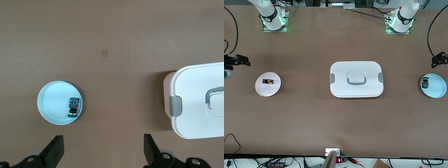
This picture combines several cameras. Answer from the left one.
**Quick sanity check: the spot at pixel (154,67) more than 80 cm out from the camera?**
No.

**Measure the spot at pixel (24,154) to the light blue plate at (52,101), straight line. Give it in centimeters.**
Around 28.0 cm.

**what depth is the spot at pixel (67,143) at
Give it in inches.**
Around 23.3 in.

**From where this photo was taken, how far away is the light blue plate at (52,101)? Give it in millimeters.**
Around 567 mm.

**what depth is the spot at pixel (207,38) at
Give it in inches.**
Around 21.3 in.

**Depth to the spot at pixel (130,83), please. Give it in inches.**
Around 22.1 in.

